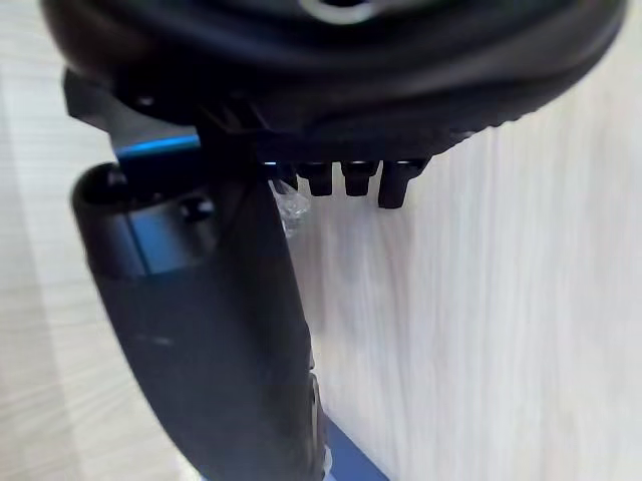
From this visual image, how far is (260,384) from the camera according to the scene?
0.066 m

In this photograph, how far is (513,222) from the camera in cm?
13.3

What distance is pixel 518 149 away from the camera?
5.04 inches

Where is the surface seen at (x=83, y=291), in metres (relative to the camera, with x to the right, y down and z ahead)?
(-0.227, 0.044, 0.282)

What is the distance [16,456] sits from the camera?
0.833 ft

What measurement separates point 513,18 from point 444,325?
15.4 cm

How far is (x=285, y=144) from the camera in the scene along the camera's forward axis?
0.064 metres

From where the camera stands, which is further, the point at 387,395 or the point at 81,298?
the point at 81,298

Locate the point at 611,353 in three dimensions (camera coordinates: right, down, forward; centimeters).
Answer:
(10.3, 4.0, 10.9)

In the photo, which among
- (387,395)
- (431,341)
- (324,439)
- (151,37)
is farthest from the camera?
(387,395)

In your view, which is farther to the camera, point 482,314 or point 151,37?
point 482,314

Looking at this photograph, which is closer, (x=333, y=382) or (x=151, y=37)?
(x=151, y=37)

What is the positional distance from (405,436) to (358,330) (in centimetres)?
7.5

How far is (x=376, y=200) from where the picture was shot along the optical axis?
20.2cm

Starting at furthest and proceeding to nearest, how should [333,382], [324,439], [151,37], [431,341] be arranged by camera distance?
[333,382] > [431,341] > [324,439] > [151,37]

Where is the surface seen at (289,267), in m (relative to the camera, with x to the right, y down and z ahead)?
(-0.009, 0.006, 0.076)

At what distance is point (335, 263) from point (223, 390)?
0.624 feet

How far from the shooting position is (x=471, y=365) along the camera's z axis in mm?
156

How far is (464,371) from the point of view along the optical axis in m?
0.160

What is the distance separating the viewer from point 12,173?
24.8 centimetres

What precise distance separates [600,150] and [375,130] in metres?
0.100

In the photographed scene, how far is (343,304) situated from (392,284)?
62 mm

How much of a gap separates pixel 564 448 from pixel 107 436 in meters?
0.384
